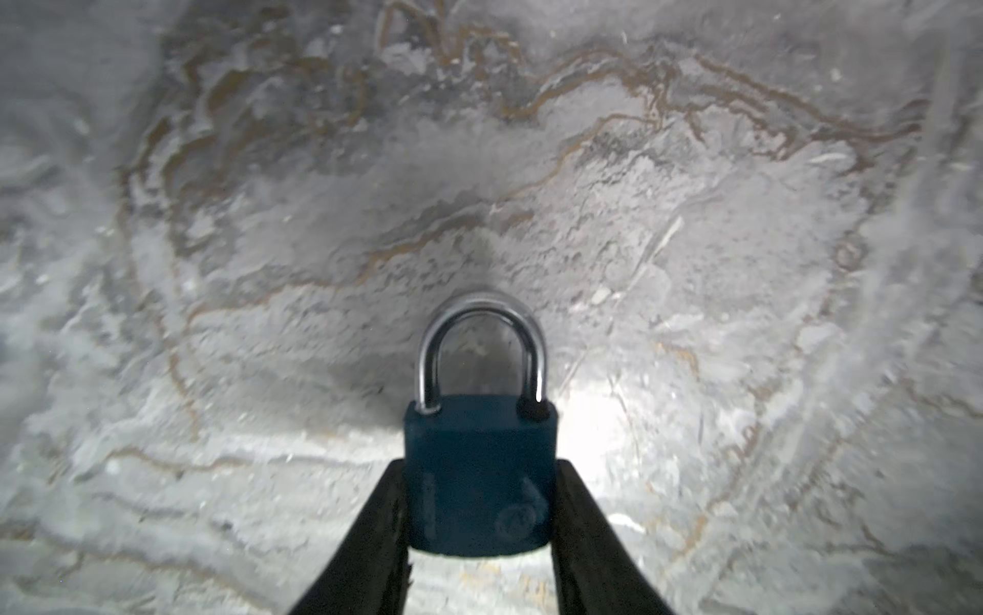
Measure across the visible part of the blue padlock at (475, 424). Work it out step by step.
True size: about 3.7 cm
Endpoints: (404, 424), (557, 424)
Size in the image = 557 - 404 = 153 px
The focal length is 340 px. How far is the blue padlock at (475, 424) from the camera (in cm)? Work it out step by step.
Depth = focal length * true size / size in the image = 340 * 3.7 / 153 = 8.2 cm
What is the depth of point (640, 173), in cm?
9.7
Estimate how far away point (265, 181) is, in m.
0.10
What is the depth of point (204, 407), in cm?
11.0
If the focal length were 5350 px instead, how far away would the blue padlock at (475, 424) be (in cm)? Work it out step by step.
Depth = focal length * true size / size in the image = 5350 * 3.7 / 153 = 129.4 cm
